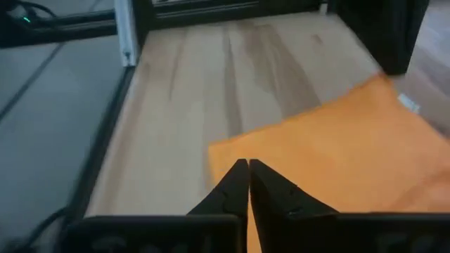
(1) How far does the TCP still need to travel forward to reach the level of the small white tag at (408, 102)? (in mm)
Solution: 141 millimetres
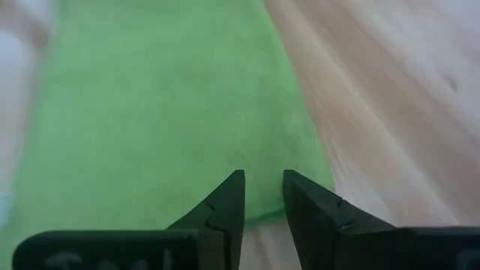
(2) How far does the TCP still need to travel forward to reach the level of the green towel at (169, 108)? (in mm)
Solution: 53 millimetres
